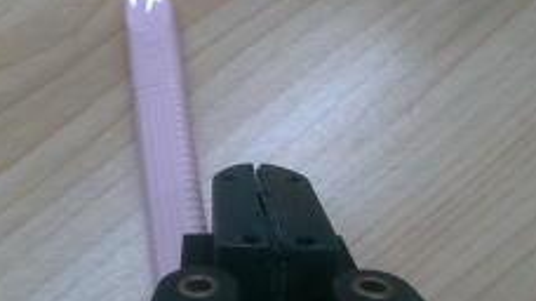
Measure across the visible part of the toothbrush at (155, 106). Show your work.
Physical span ≈ 1.2 cm
Edge pixels: (134, 109), (183, 103)
Span in the image = √((183 - 134)² + (109 - 103)²) = 49 px
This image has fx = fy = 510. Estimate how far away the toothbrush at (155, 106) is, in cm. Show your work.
Distance = focal length · physical span / span in the image = 510 · 1.2 / 49 = 12.5 cm
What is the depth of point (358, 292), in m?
0.07
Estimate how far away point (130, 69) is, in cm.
12.9
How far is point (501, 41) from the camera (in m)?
0.14
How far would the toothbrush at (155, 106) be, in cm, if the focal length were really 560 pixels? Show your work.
Distance = focal length · physical span / span in the image = 560 · 1.2 / 49 = 13.7 cm
